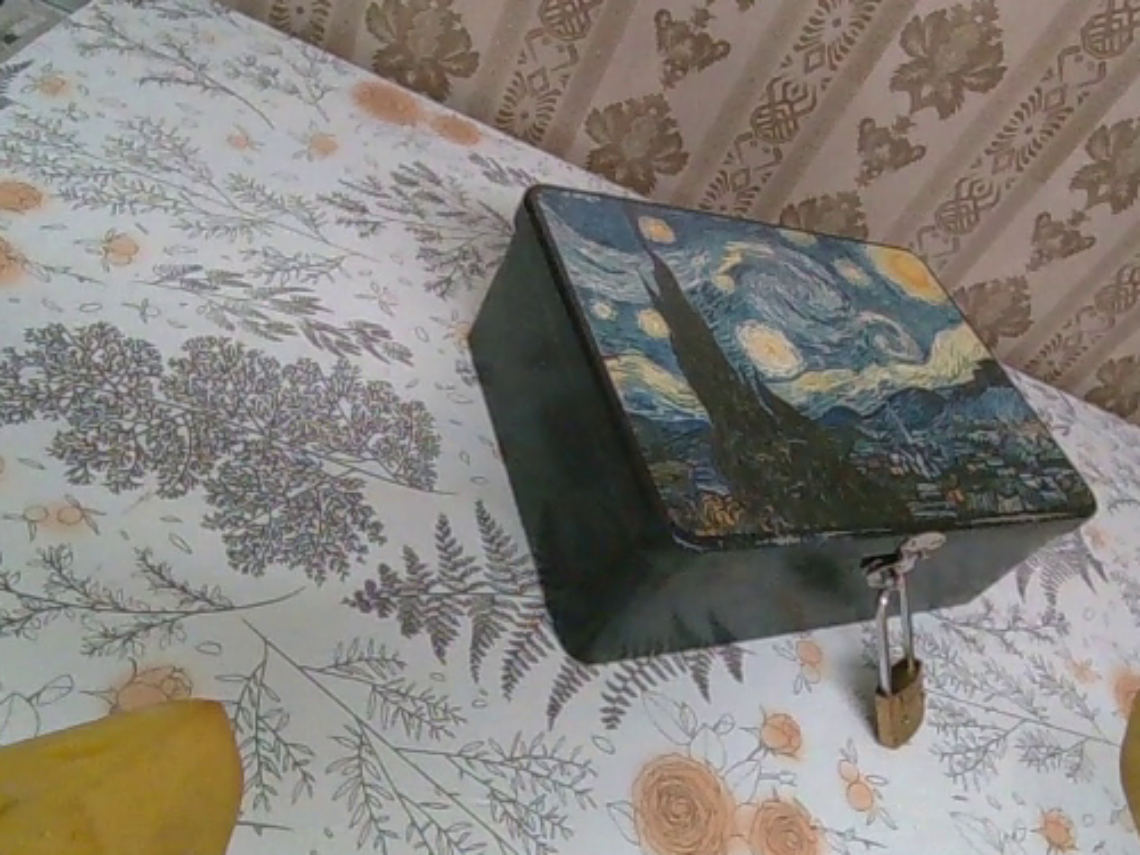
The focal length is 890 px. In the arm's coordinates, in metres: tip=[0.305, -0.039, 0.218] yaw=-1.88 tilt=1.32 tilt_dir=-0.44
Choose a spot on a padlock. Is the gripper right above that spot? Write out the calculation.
Padlock: pixel (901, 703)
Where the gripper would land: below the picture
Error right in the picture ≈ 0.193 m
Error up in the picture ≈ 0.141 m
Picture right, in the arm's axes = (cos(yaw), sin(yaw)) = (cos(-1.88), sin(-1.88)) = (-0.304, -0.953)
Picture up, in the arm's axes = (-sin(yaw), cos(yaw)) = (0.953, -0.304)
Move = error right × picture right + error up × picture up = 0.193 × (-0.304, -0.953) + 0.141 × (0.953, -0.304) = (0.076, -0.227) m
New position = tip + move = (0.305, -0.039) + (0.076, -0.227) = (0.381, -0.266) m
Distance to move = √(0.076² + (-0.227)²) = 0.239 m
Lined up (within 0.02 m)? 0.239 ≥ 0.02, so no
